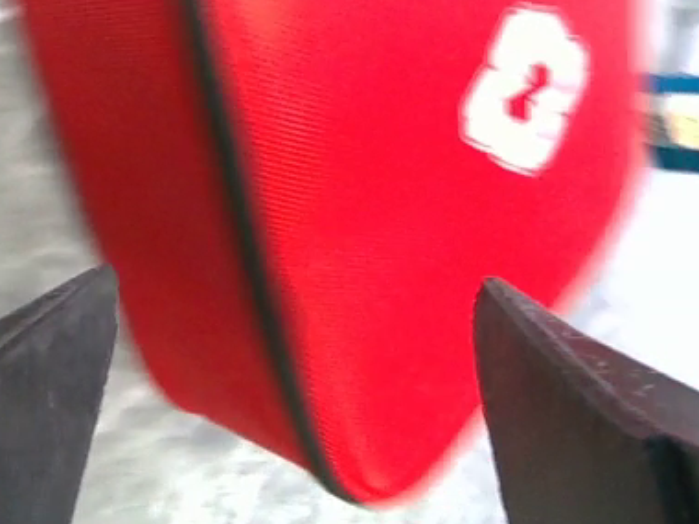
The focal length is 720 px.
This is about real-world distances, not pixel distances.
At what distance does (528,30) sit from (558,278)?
10.9 cm

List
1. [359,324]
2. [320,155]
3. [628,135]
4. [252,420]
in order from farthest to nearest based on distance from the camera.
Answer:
[628,135]
[252,420]
[359,324]
[320,155]

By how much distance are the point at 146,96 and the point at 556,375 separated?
12.7 centimetres

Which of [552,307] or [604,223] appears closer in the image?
[552,307]

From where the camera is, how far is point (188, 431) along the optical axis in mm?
302

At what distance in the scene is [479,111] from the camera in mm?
237

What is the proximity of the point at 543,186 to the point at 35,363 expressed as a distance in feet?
0.72

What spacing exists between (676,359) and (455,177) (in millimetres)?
680

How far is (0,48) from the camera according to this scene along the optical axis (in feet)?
0.68

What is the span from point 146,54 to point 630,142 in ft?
0.82

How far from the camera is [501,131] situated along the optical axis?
25.0cm

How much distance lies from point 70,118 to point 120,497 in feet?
0.50

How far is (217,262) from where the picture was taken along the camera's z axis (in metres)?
0.19

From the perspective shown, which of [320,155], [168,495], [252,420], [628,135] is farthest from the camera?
[628,135]

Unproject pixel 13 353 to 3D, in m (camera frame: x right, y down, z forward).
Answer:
(-0.046, 0.013, 0.099)

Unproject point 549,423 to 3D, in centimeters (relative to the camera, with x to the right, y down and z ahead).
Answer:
(2.7, 2.2, 10.1)

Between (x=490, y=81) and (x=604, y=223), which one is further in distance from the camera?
(x=604, y=223)

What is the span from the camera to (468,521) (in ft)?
1.78

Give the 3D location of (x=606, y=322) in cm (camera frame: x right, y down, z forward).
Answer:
(24.6, 5.7, 70.8)

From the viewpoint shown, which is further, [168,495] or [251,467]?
[251,467]

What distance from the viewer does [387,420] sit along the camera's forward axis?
0.23 m

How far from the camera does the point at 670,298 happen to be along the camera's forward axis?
82.8 centimetres

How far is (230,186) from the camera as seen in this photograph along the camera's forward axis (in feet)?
0.58
